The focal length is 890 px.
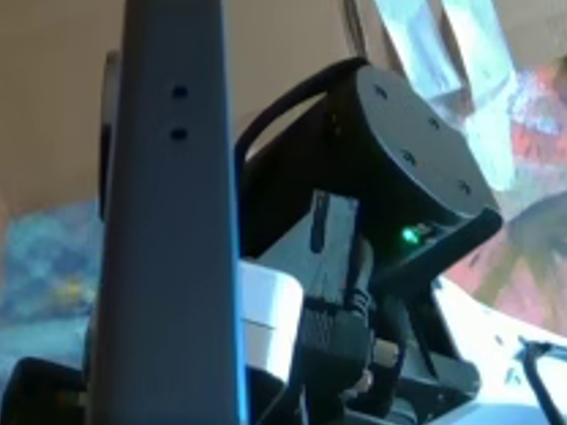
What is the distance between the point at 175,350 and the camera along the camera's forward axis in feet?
0.24

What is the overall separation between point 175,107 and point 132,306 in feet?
0.09

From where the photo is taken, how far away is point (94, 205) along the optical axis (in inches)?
41.98

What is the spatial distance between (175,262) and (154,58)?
3.1 cm

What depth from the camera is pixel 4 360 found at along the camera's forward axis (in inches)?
42.90

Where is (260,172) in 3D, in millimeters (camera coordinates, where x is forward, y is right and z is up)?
(281, -8, 12)

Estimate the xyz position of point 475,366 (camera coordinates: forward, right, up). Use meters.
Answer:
(0.371, 0.073, -0.060)

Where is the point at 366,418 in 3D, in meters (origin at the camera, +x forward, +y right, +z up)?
(0.319, 0.027, -0.070)

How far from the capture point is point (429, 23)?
1016 millimetres

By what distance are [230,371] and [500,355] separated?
0.34 metres

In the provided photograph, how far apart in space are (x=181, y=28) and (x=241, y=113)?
0.92 m

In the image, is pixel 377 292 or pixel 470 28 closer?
pixel 377 292

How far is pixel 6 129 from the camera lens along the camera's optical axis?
973mm

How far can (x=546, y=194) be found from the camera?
1169mm

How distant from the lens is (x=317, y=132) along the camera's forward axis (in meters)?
0.27

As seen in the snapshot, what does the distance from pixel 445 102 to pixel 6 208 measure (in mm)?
524

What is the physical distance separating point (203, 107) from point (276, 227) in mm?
179

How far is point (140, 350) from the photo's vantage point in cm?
7.2

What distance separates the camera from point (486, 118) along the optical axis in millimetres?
1093
